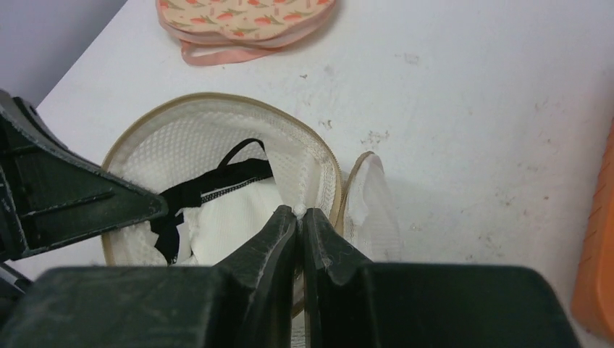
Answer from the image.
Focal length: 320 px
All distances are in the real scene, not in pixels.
1. how far pixel 540,228 from pixel 516,66
22.3 cm.
2. Now find how far pixel 395,203 is from pixel 454,108.
15.4 cm.
3. Estimate how far from the lens pixel 29,196 is.
18.5 cm.
4. Give me the depth of pixel 71,222.
19.5 cm.
5. Estimate depth: pixel 516,66.
42.0 cm.
6. How far is pixel 454,108 from me, looking through this camera?
41.0 cm.
7. What distance separates pixel 310,184 from the camera?
19.0 cm.
8. Based on this photo, what's the distance between pixel 71,222 and pixel 29,196?
2.6 cm.
